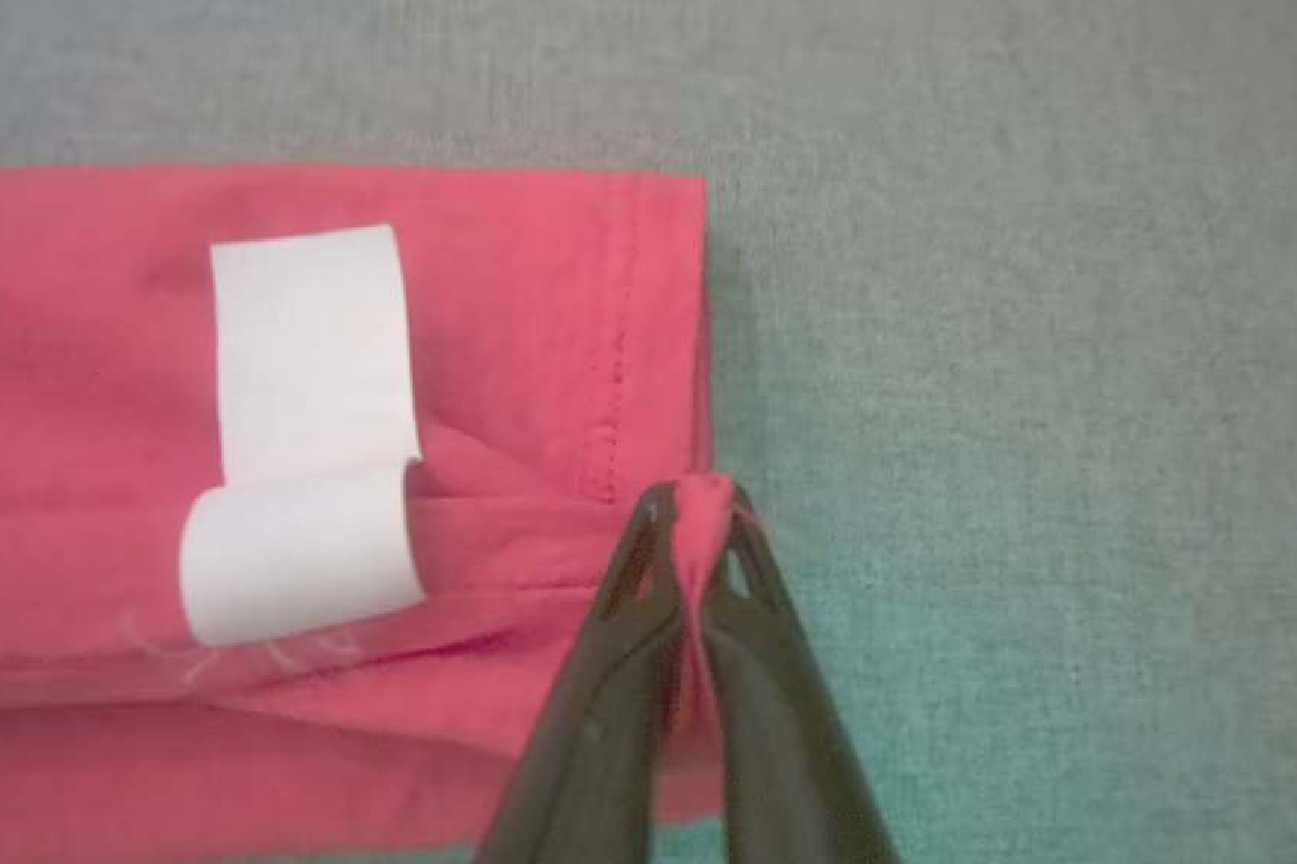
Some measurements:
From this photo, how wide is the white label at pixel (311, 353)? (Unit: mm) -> roughly 26 millimeters
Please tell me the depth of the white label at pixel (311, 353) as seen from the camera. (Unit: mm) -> roughly 101 millimeters
